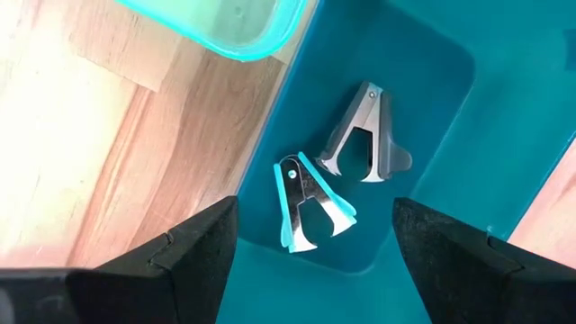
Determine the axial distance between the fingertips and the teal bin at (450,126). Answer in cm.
Roughly 9.2 centimetres.
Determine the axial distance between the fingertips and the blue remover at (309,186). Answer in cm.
Roughly 5.9 centimetres.
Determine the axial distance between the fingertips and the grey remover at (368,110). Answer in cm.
Roughly 6.8 centimetres.
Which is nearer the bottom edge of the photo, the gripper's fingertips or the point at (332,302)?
The point at (332,302).
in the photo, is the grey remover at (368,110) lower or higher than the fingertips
Higher.
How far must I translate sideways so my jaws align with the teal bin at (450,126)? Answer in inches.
Right 3.7 inches.
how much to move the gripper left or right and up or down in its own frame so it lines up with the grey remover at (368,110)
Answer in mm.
Right 34 millimetres, up 28 millimetres.
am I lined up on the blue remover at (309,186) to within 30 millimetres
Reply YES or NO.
YES.
